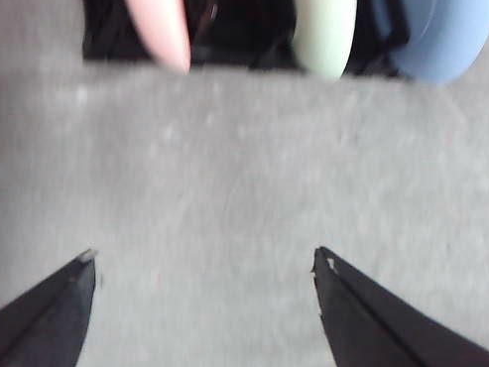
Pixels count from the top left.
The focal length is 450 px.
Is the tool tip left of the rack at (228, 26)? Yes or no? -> yes
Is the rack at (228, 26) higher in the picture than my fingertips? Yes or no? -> Yes.
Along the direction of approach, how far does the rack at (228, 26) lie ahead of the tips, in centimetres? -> Still 33.7 centimetres.
